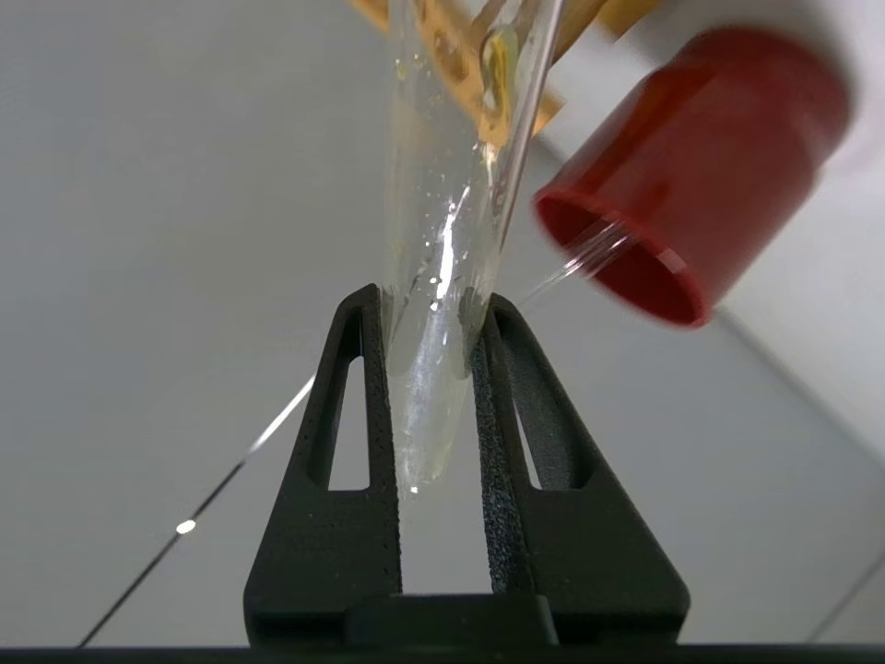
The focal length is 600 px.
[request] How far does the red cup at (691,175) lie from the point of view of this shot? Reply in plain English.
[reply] The estimated depth of the red cup at (691,175) from the camera is 198mm.
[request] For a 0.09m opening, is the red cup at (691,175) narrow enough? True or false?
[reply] true
